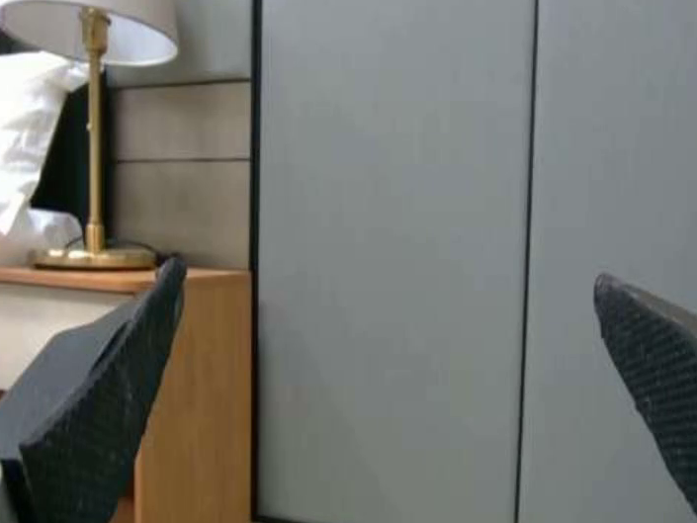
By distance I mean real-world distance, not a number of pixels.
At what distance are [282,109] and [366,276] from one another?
1.028 ft

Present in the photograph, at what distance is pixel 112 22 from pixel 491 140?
768 millimetres

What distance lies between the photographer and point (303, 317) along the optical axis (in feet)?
3.339

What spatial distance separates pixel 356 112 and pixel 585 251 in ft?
1.554

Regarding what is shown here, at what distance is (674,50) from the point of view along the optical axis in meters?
0.814

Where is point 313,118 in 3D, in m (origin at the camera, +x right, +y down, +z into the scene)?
(-0.070, -0.217, 0.994)

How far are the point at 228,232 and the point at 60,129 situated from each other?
44.4cm

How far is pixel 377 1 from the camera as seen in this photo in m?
0.947

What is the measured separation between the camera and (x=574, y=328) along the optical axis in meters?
0.869

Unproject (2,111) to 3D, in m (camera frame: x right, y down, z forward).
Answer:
(-0.689, -0.224, 0.975)

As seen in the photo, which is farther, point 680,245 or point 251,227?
point 251,227

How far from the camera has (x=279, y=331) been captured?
3.394 ft

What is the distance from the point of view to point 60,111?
1.077 meters

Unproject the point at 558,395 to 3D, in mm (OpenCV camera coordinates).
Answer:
(392, 189, 881)

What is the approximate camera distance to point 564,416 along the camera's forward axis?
34.61 inches

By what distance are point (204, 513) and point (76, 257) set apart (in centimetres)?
41.5

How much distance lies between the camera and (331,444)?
1.011 m

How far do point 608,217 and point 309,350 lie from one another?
60.3 cm

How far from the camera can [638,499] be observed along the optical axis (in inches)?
33.42

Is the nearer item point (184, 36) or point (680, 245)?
point (680, 245)
